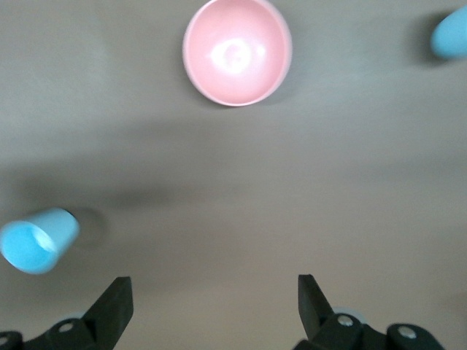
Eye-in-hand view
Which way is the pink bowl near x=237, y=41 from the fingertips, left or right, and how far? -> 1.6 centimetres right to line up with the pink bowl.
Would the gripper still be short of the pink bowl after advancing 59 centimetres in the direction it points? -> No.
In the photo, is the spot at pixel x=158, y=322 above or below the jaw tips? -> In the photo, the spot at pixel x=158, y=322 is below the jaw tips.
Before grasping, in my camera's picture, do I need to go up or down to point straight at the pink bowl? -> Up.
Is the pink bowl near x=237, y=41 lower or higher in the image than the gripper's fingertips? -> In the image, the pink bowl near x=237, y=41 appears higher than the gripper's fingertips.
